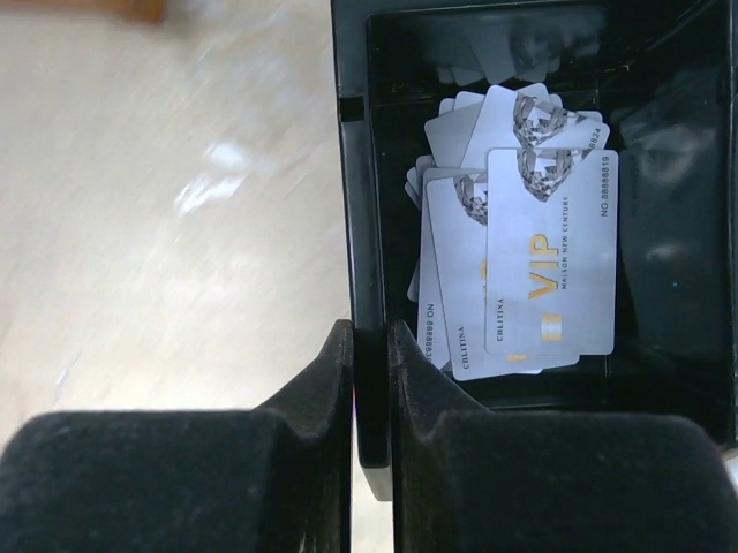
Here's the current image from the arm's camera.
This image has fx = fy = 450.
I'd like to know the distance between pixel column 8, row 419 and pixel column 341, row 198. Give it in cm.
About 20.1 centimetres, straight-line.

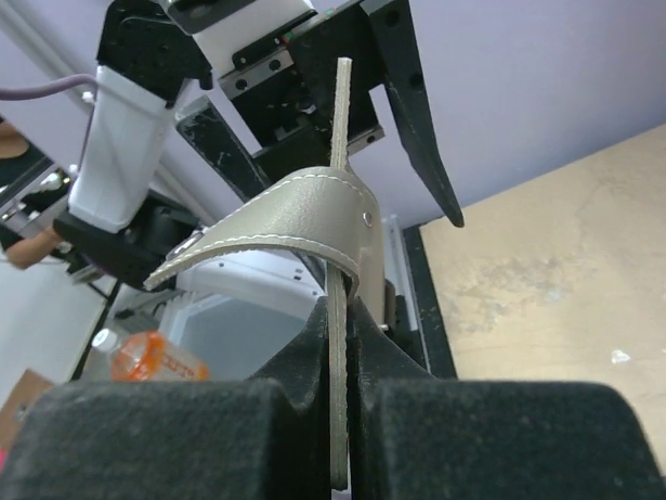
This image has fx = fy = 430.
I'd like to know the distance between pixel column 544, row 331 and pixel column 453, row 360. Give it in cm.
About 12.0 centimetres, straight-line.

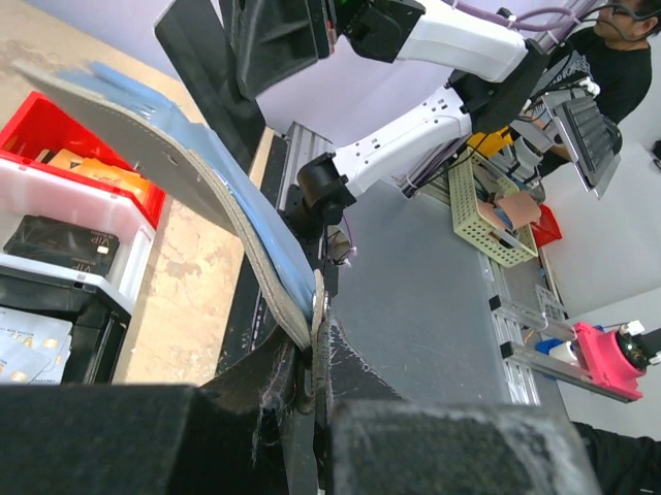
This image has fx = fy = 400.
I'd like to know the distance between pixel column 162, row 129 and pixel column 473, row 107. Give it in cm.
About 48.3 centimetres, straight-line.

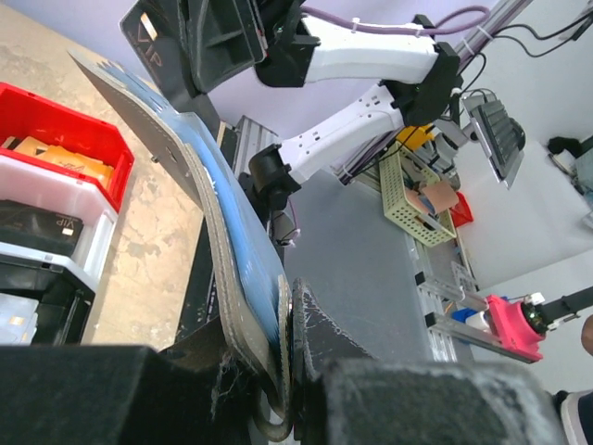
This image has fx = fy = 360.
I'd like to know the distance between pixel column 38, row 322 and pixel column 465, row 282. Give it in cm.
About 290.4 centimetres, straight-line.

